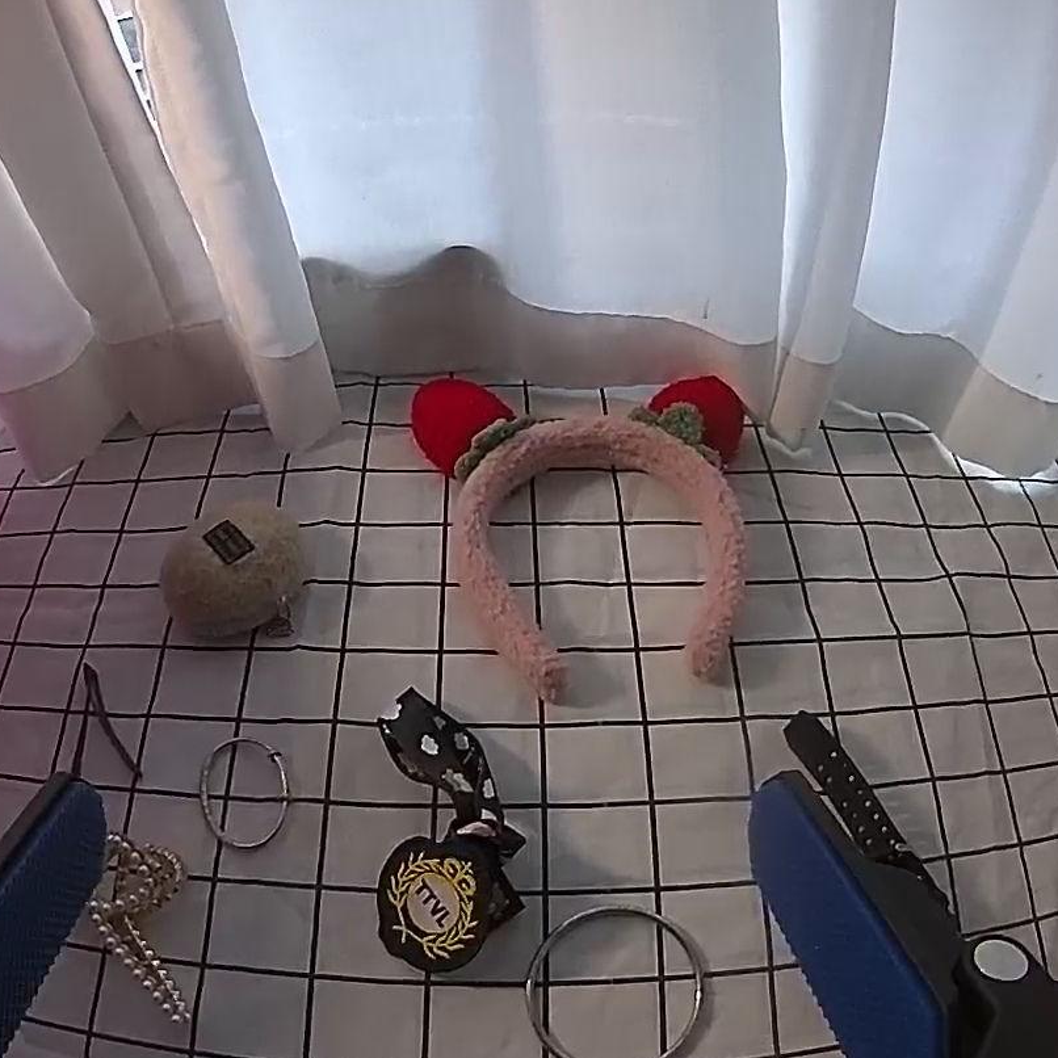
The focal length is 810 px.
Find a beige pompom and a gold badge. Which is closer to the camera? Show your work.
Beige pompom: pixel (231, 571), depth ≈ 36.8 cm
Gold badge: pixel (445, 851), depth ≈ 29.3 cm
Comparison: 29.3 < 36.8
Closer: gold badge
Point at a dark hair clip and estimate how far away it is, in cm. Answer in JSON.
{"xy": [110, 719], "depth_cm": 37.0}
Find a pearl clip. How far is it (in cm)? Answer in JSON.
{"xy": [137, 899], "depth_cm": 31.2}
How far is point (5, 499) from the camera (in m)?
0.465
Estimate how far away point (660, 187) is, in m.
0.327
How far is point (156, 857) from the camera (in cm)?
32.3
